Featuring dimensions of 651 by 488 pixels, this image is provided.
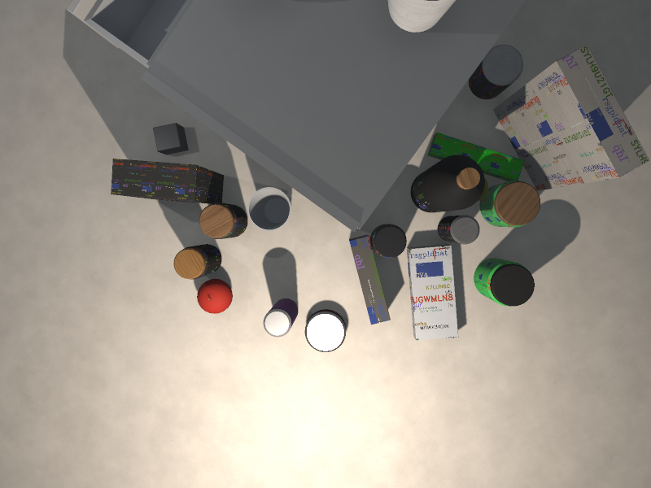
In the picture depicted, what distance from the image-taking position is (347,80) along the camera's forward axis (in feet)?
1.73

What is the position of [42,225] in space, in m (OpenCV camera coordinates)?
(-0.610, -0.040, 1.050)

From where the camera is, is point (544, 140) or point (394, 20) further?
point (544, 140)

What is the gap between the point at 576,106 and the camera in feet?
2.32

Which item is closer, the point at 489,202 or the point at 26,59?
the point at 489,202

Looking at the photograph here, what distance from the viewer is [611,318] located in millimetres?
1006

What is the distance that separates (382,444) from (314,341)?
10.74 inches

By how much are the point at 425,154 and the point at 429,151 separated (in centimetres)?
1.5

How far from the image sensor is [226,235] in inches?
36.18

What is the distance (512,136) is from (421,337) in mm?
445

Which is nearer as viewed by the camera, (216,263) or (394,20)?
(394,20)

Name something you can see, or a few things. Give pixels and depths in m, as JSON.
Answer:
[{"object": "can", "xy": [325, 330], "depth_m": 0.998}, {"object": "jar", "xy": [223, 220], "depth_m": 0.901}, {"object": "box", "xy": [570, 125], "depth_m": 0.748}]

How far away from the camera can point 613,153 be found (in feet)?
2.29

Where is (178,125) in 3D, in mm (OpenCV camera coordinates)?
(-299, -241, 991)

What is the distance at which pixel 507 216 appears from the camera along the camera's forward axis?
90.3cm

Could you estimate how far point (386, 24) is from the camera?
523mm

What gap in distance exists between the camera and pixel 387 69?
52.5 centimetres

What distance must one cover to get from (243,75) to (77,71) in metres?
0.69
